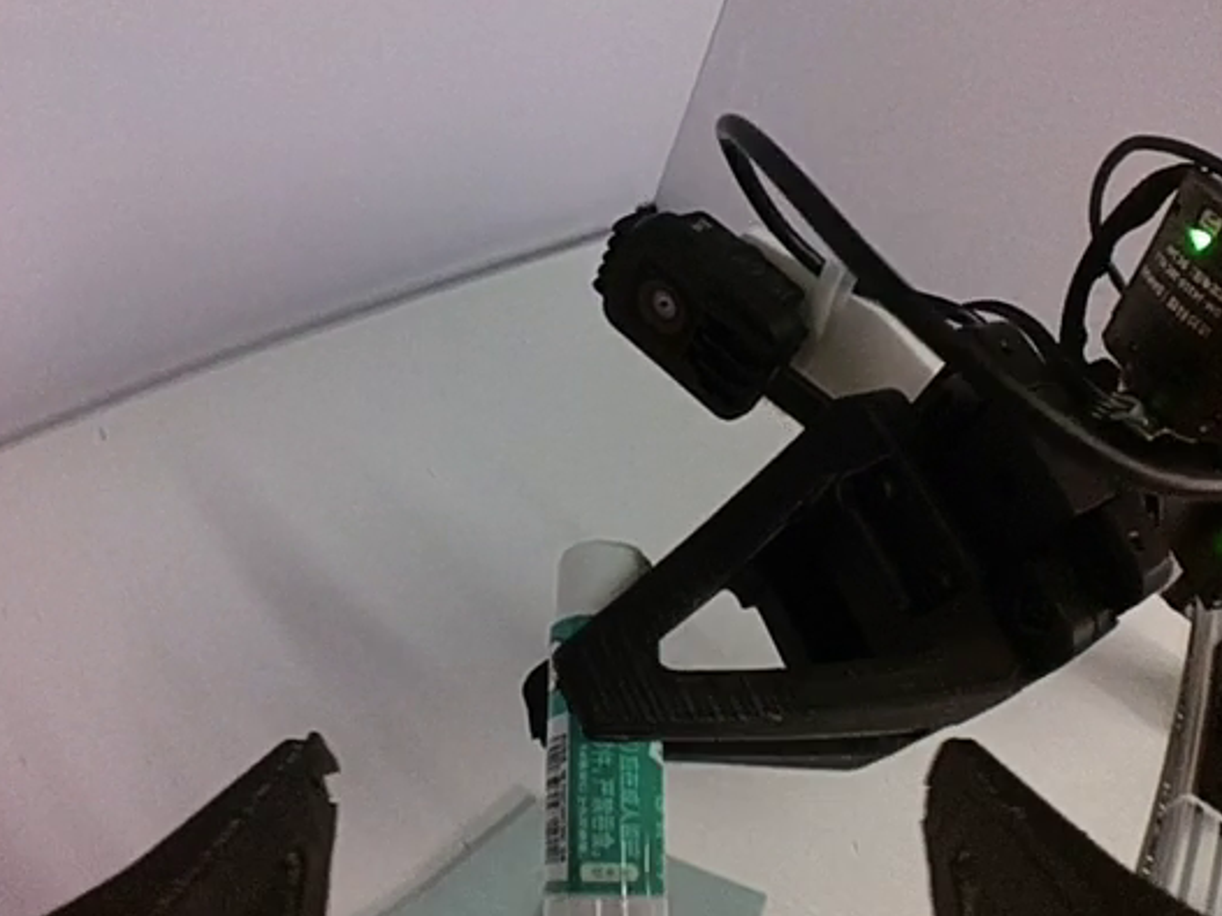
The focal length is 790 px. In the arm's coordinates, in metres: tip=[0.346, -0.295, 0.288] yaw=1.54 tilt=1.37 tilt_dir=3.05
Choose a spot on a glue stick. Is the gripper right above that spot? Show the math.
Glue stick: pixel (606, 805)
Where the gripper would land: (581, 853)
Offset right in the picture ≈ 0.003 m
Offset up in the picture ≈ 0.008 m
Picture right, in the arm's axes = (cos(yaw), sin(yaw)) = (cos(1.54), sin(1.54)) = (0.031, 1.000)
Picture up, in the arm's axes = (-sin(yaw), cos(yaw)) = (-1.000, 0.031)
Move = offset right × picture right + offset up × picture up = 0.003 × (0.031, 1.000) + 0.008 × (-1.000, 0.031) = (-0.008, 0.003) m
New position = tip + move = (0.346, -0.295) + (-0.008, 0.003) = (0.338, -0.292) m
Distance to move = √((-0.008)² + 0.003²) = 0.009 m
Lined up (within 0.02 m)? 0.009 < 0.02, so yes
